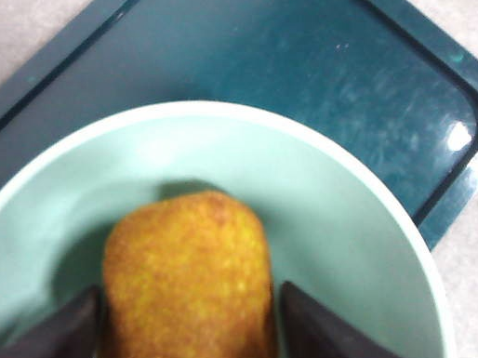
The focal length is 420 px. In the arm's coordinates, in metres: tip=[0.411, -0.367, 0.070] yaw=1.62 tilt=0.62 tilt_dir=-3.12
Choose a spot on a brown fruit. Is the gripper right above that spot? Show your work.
Brown fruit: pixel (188, 344)
Spot straight below the gripper: (195, 295)
Error right in the picture: about -0.002 m
Error up in the picture: about -0.012 m
Picture right, in the arm's axes = (cos(yaw), sin(yaw)) = (cos(1.62), sin(1.62)) = (-0.049, 0.999)
Picture up, in the arm's axes = (-sin(yaw), cos(yaw)) = (-0.999, -0.049)
Move = error right * picture right + error up * picture up = -0.002 * (-0.049, 0.999) + (-0.012) * (-0.999, -0.049) = (0.012, -0.001) m
New position = tip + move = (0.411, -0.367) + (0.012, -0.001) = (0.423, -0.368) m
Length of the move = sqrt(0.012^2 + (-0.001)^2) = 0.012 m
Lined up (within 0.02 m)? 0.012 < 0.02, so yes
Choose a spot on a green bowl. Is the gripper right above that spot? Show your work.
Green bowl: pixel (345, 240)
Spot straight below the gripper: (195, 295)
Error right in the picture: about 0.044 m
Error up in the picture: about 0.015 m
Picture right, in the arm's axes = (cos(yaw), sin(yaw)) = (cos(1.62), sin(1.62)) = (-0.049, 0.999)
Picture up, in the arm's axes = (-sin(yaw), cos(yaw)) = (-0.999, -0.049)
Move = error right * picture right + error up * picture up = 0.044 * (-0.049, 0.999) + 0.015 * (-0.999, -0.049) = (-0.017, 0.043) m
New position = tip + move = (0.411, -0.367) + (-0.017, 0.043) = (0.394, -0.324) m
Length of the move = sqrt((-0.017)^2 + 0.043^2) = 0.046 m
Lined up (within 0.02 m)? 0.046 >= 0.02, so no
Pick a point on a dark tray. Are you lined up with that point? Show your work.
Dark tray: pixel (325, 48)
Spot straight below the gripper: (195, 295)
Error right in the picture: about 0.056 m
Error up in the picture: about 0.099 m
Picture right, in the arm's axes = (cos(yaw), sin(yaw)) = (cos(1.62), sin(1.62)) = (-0.049, 0.999)
Picture up, in the arm's axes = (-sin(yaw), cos(yaw)) = (-0.999, -0.049)
Move = error right * picture right + error up * picture up = 0.056 * (-0.049, 0.999) + 0.099 * (-0.999, -0.049) = (-0.102, 0.051) m
New position = tip + move = (0.411, -0.367) + (-0.102, 0.051) = (0.309, -0.316) m
Length of the move = sqrt((-0.102)^2 + 0.051^2) = 0.114 m
Lined up (within 0.02 m)? 0.114 >= 0.02, so no
